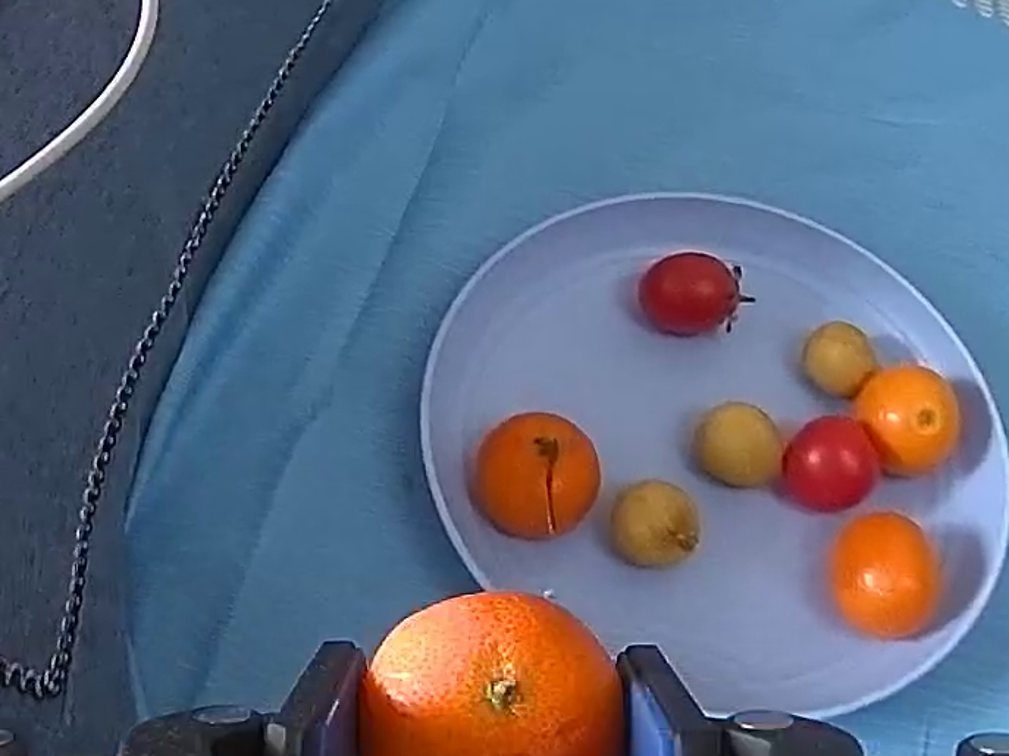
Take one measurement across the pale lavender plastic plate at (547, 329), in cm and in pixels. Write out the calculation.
Real span ≈ 19.2 cm
Edge pixels: (456, 295), (990, 593)
Span in the image = √((990 - 456)² + (593 - 295)²) = 612 px
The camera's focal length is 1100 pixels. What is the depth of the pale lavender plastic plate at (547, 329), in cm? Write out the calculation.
Depth = focal length · real span / span in the image = 1100 · 19.2 / 612 = 34.5 cm
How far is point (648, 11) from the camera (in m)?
0.463
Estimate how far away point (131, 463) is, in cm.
31.8
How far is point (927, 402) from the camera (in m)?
0.329
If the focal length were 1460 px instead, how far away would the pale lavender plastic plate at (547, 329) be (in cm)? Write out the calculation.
Depth = focal length · real span / span in the image = 1460 · 19.2 / 612 = 45.8 cm
